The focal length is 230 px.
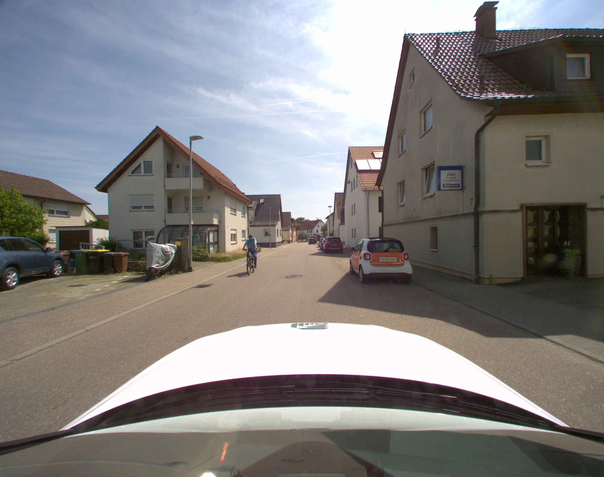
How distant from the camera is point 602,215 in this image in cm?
647

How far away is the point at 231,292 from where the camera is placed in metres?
6.62

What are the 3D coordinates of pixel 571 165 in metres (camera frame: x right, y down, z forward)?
(7.66, -2.04, 6.52)

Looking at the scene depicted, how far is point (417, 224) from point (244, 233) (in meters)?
18.6

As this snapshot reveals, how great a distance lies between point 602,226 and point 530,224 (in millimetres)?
1743

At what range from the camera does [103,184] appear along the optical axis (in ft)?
55.6

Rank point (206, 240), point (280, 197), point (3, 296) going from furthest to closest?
point (280, 197) > point (206, 240) > point (3, 296)

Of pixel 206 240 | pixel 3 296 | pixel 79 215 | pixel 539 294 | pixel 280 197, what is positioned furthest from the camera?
pixel 280 197

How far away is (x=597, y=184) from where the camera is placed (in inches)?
257

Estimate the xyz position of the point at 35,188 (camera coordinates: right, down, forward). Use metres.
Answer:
(-27.32, -4.84, 22.81)

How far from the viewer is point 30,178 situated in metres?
24.6

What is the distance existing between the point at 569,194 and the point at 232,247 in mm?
20011

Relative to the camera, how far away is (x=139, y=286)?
7.33 metres

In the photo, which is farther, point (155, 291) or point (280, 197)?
point (280, 197)

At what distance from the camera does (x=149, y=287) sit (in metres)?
7.20

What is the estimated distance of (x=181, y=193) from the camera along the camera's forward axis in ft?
61.5

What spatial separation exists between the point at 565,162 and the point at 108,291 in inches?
547

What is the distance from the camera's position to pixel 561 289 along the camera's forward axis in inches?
221

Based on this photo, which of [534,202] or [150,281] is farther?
[150,281]

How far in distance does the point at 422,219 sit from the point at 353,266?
3855 millimetres

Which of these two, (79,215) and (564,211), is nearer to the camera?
(564,211)

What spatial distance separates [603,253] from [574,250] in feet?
3.08

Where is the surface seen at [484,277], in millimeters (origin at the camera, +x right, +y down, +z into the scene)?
(5228, 1171, 6626)
